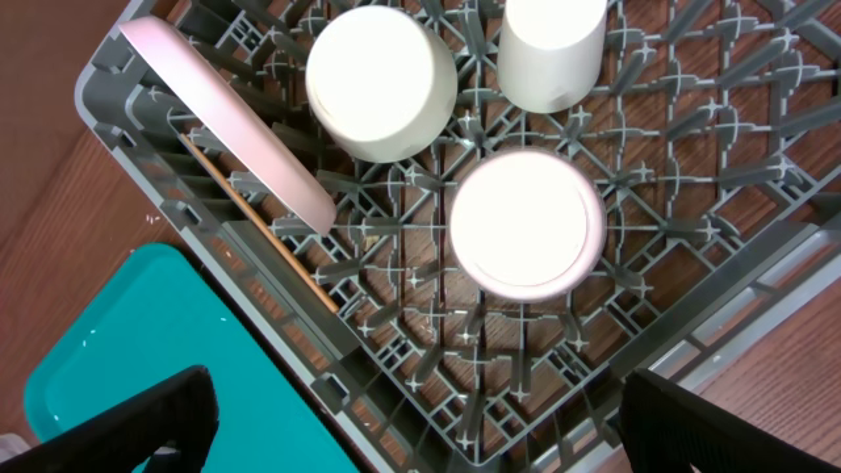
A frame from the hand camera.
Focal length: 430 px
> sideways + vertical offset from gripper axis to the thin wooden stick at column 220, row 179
It's 19.7 cm to the left and 5.3 cm down.
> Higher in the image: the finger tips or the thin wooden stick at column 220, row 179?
In the image, the thin wooden stick at column 220, row 179 appears higher than the finger tips.
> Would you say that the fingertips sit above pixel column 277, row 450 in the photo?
Yes.
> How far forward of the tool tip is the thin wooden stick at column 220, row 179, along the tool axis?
The thin wooden stick at column 220, row 179: 33.2 cm.
